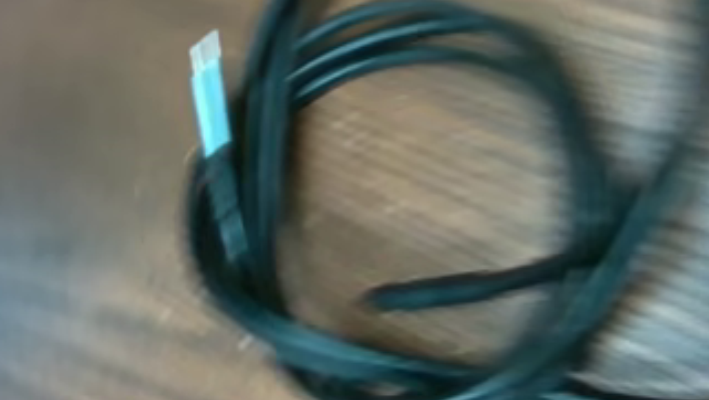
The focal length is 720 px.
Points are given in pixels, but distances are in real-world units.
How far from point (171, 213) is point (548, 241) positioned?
4.68 inches

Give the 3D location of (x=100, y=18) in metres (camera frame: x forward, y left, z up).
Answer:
(0.247, 0.084, 0.060)

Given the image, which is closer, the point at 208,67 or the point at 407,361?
the point at 407,361

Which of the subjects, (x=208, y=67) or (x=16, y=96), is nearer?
(x=208, y=67)

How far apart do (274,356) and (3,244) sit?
0.428 ft

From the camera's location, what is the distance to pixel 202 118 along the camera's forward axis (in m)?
0.217

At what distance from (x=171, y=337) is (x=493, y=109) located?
4.72 inches

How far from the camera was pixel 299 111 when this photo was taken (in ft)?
0.652

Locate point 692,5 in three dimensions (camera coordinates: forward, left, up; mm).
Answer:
(144, -70, 40)

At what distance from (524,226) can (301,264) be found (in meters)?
0.064

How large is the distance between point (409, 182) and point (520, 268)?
36mm

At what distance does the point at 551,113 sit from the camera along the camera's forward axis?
0.523 feet

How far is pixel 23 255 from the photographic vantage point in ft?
0.863

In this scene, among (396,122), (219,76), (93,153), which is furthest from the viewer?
(93,153)

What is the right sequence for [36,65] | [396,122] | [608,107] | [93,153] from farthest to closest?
[36,65] > [93,153] > [396,122] > [608,107]

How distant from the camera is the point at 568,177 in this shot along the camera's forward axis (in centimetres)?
15.6

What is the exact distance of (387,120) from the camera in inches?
7.21

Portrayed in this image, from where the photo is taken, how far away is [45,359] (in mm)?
252

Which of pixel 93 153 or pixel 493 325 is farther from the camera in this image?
pixel 93 153

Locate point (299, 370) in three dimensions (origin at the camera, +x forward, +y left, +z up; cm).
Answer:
(18.5, 1.4, -4.4)

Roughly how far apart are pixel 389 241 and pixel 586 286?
5.1 centimetres

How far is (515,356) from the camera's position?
0.158m

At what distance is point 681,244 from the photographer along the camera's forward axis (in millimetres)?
142
